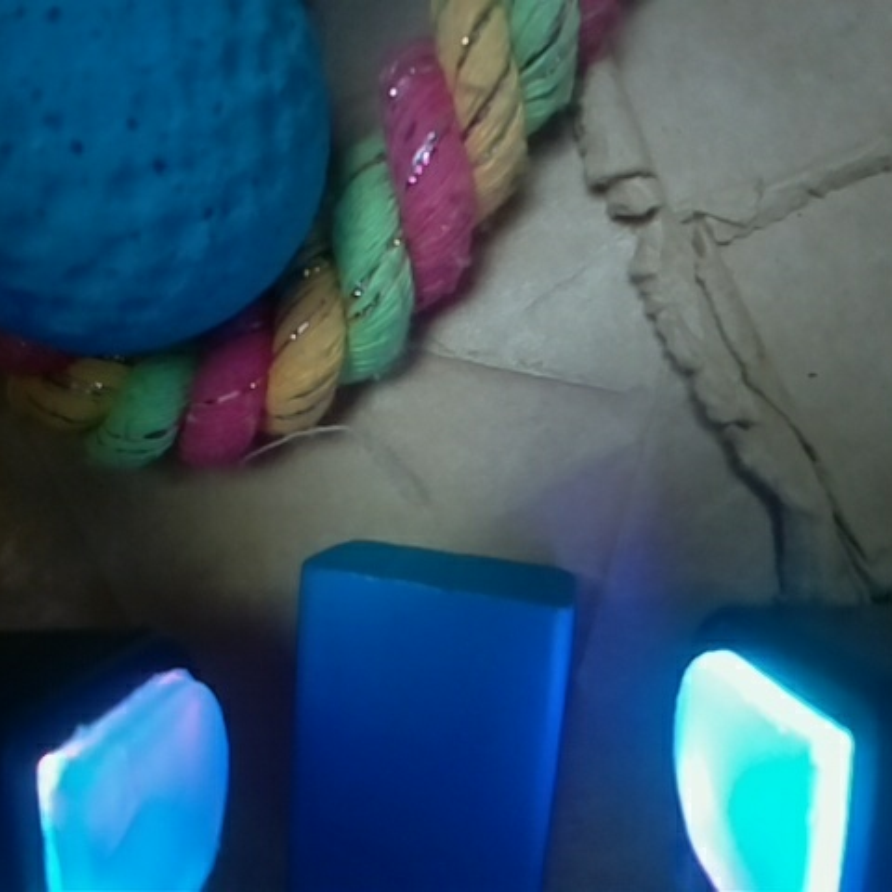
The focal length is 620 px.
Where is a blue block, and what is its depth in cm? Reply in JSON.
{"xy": [432, 651], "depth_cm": 7.3}
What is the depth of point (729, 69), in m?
0.074
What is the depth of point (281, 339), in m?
0.073
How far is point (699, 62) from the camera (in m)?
0.075
